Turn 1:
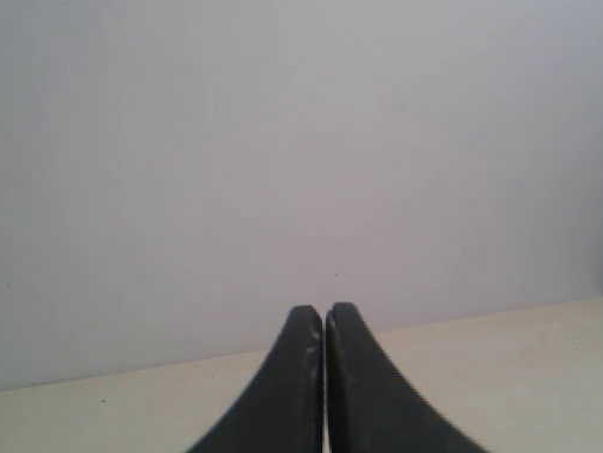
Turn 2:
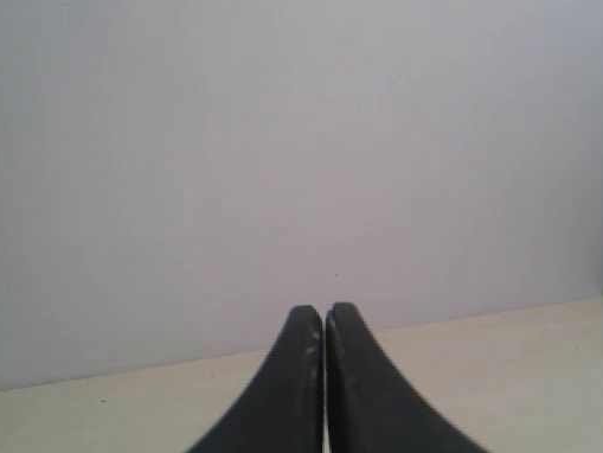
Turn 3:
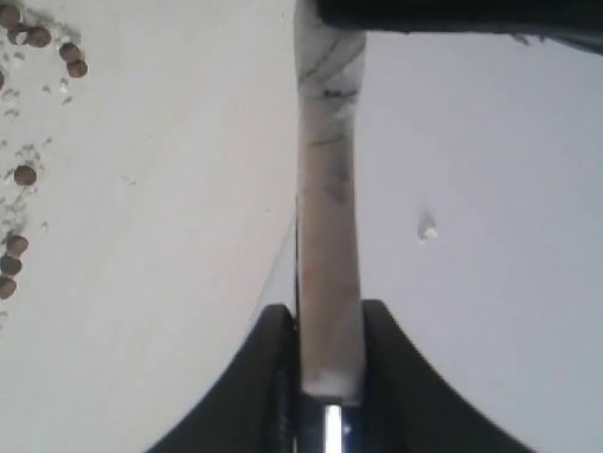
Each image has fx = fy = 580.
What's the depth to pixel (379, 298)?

537 millimeters

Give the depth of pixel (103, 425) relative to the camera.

357 millimeters

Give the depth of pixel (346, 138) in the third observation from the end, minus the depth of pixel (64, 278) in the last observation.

380 millimeters

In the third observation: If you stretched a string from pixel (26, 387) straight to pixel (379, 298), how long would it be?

327 millimeters

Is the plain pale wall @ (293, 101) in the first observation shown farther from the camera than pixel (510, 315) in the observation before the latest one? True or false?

false

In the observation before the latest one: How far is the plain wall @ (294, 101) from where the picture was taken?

626 millimeters

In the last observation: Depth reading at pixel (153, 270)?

346 millimeters

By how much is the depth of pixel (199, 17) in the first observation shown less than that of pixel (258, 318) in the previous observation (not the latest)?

129 millimeters

